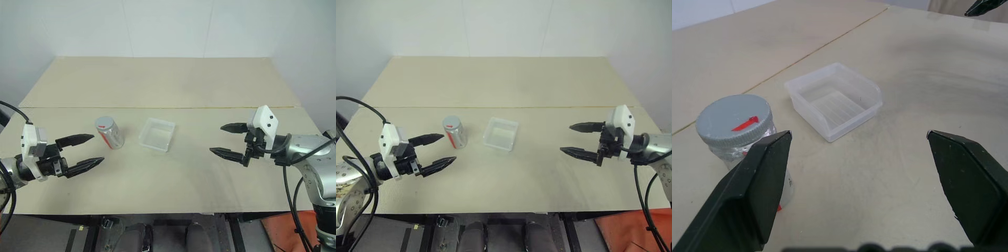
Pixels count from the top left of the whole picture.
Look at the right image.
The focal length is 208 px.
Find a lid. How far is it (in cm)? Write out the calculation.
Position in the image: (735, 120)
Edges: (697, 130), (770, 112)
Size in pixels = √((770 − 697)² + (130 − 112)²) = 75 px
True size ≈ 4.7 cm
Distance = focal length × true size / size in pixels = 208 × 4.7 / 75 = 13.0 cm
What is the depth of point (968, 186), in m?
0.071
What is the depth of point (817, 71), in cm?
32.7
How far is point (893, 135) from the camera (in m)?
0.265
